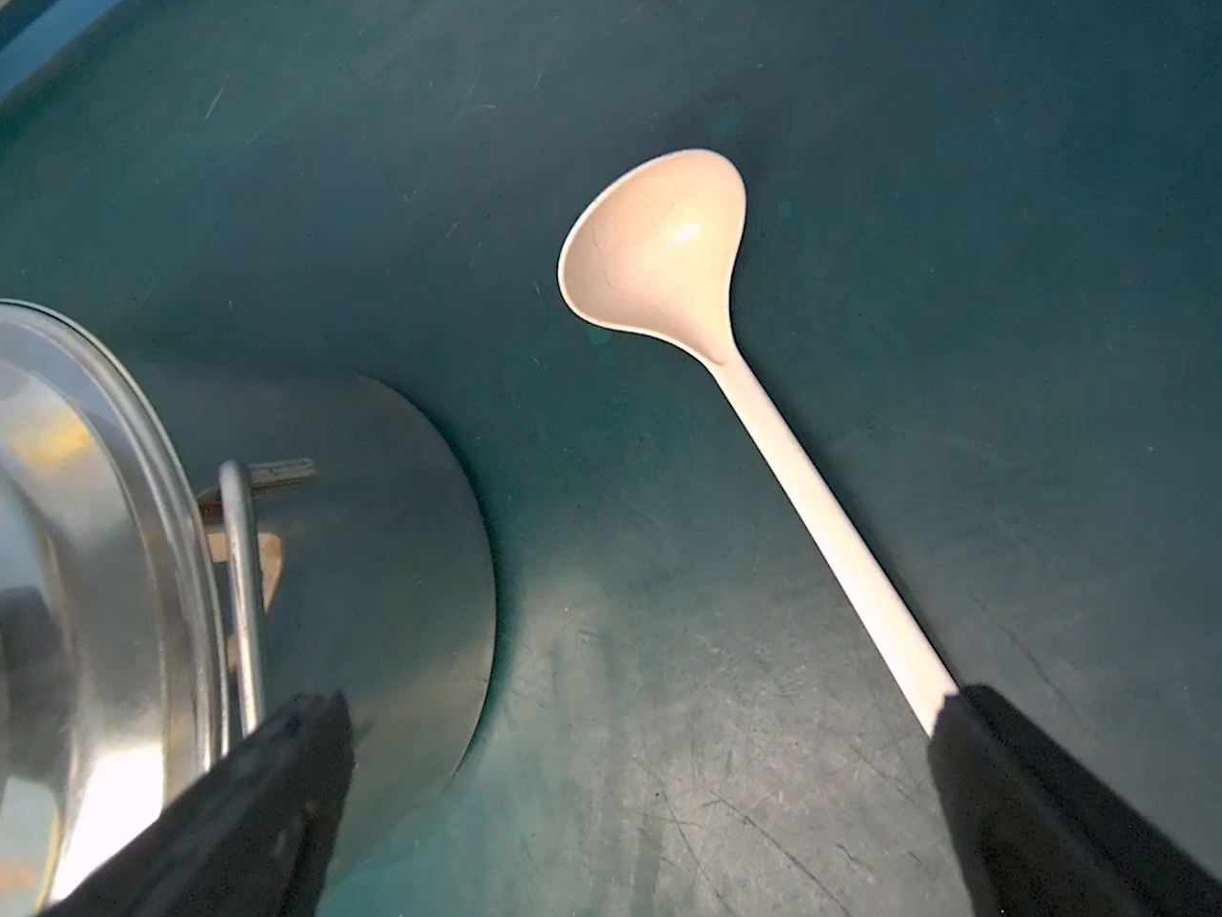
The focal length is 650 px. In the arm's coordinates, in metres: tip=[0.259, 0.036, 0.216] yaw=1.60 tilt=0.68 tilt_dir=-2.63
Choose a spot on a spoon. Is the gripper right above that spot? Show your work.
Spoon: at (650, 246)
Where the gripper would land: (805, 562)
Error right in the image ≈ -0.061 m
Error up in the image ≈ 0.132 m
Image right, in the arm's axes = (cos(yaw), sin(yaw)) = (cos(1.60), sin(1.60)) = (-0.029, 1.000)
Image up, in the arm's axes = (-sin(yaw), cos(yaw)) = (-1.000, -0.029)
Move = error right · image right + error up · image up = -0.061 · (-0.029, 1.000) + 0.132 · (-1.000, -0.029) = (-0.130, -0.065) m
New position = tip + move = (0.259, 0.036) + (-0.130, -0.065) = (0.129, -0.029) m
Distance to move = √((-0.130)² + (-0.065)²) = 0.145 m
Lined up (within 0.02 m)? 0.145 ≥ 0.02, so no
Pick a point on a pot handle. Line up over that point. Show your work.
Pot handle: at (234, 479)
Where the gripper would land: (805, 562)
Error right in the image ≈ -0.161 m
Error up in the image ≈ 0.034 m
Image right, in the arm's axes = (cos(yaw), sin(yaw)) = (cos(1.60), sin(1.60)) = (-0.029, 1.000)
Image up, in the arm's axes = (-sin(yaw), cos(yaw)) = (-1.000, -0.029)
Move = error right · image right + error up · image up = -0.161 · (-0.029, 1.000) + 0.034 · (-1.000, -0.029) = (-0.029, -0.162) m
New position = tip + move = (0.259, 0.036) + (-0.029, -0.162) = (0.230, -0.126) m
Distance to move = √((-0.029)² + (-0.162)²) = 0.165 m
Lined up to begin with (within 0.02 m)? 0.165 ≥ 0.02, so no
